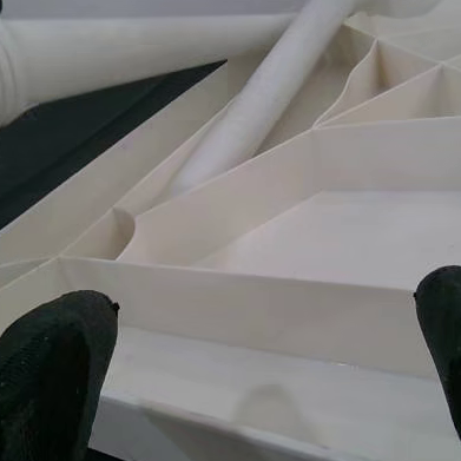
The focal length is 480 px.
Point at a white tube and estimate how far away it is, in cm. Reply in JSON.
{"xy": [234, 139], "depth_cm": 24.0}
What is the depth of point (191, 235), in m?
0.204
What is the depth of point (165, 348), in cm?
18.4
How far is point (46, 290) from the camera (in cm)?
19.5
